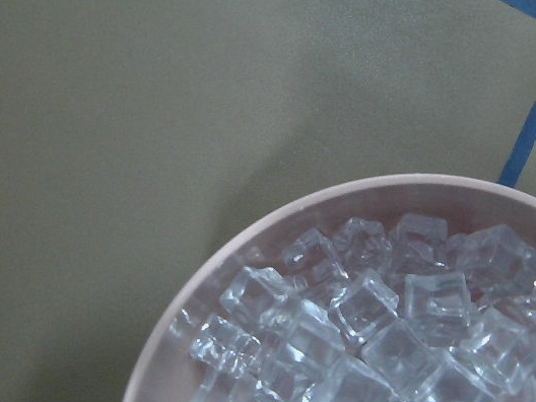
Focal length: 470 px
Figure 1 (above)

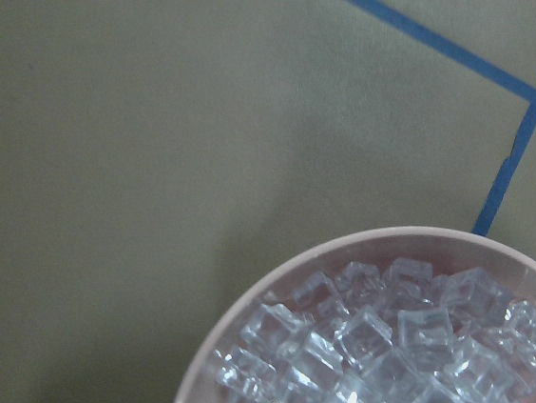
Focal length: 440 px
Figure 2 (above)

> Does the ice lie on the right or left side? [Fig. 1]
right
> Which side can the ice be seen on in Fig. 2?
right
